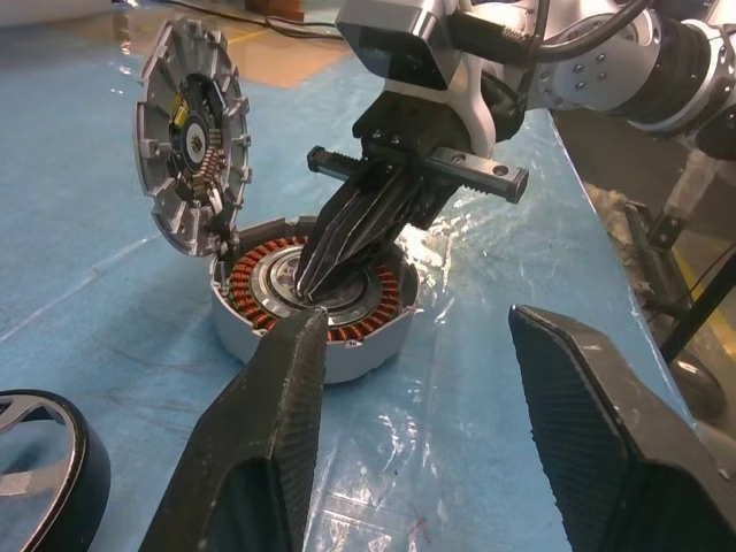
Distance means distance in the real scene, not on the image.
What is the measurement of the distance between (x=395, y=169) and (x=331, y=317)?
74 millimetres

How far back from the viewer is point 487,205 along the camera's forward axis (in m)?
0.369

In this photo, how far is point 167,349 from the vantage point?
0.194 metres

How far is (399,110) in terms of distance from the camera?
0.688 ft

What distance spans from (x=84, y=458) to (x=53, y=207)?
8.43 inches

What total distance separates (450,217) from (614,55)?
5.65 inches

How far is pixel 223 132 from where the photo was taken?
20.9cm

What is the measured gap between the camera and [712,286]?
1.144 metres

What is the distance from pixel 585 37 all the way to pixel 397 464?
18.2cm

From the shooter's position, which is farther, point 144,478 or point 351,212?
point 351,212

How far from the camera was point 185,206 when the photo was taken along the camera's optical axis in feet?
0.570

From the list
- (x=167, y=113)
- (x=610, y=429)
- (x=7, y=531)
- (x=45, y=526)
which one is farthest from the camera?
(x=167, y=113)

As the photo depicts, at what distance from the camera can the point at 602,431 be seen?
6.6 cm

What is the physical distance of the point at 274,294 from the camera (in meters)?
0.197

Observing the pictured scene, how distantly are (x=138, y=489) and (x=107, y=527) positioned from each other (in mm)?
13

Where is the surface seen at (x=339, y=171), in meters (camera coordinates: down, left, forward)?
(-0.055, 0.015, 0.230)

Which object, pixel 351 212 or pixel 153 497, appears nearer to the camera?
pixel 153 497

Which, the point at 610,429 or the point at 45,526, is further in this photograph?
the point at 45,526

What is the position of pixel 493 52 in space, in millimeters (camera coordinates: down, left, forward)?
(-89, -49, 176)

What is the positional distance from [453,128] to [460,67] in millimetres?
25

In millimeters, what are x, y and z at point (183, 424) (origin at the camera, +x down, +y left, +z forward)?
(54, 69, 166)

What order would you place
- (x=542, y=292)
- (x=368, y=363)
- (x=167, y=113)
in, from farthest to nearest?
(x=542, y=292), (x=368, y=363), (x=167, y=113)

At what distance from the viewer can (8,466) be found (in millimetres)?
144
